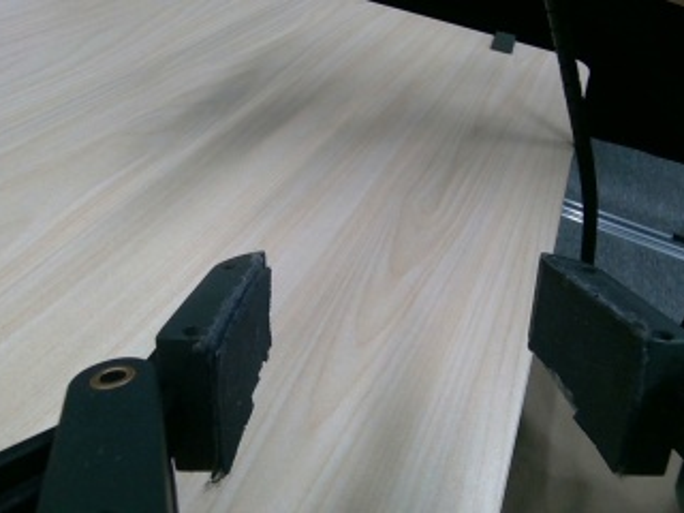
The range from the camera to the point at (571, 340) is 8.9 centimeters.
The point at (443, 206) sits 26.0 centimeters from the camera.
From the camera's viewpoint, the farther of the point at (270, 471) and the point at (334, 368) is the point at (334, 368).
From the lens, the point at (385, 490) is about 15.3 centimeters away.
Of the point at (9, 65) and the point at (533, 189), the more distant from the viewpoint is the point at (9, 65).
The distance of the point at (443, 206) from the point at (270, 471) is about 16.6 centimeters.
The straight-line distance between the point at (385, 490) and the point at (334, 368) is 4.9 centimeters.
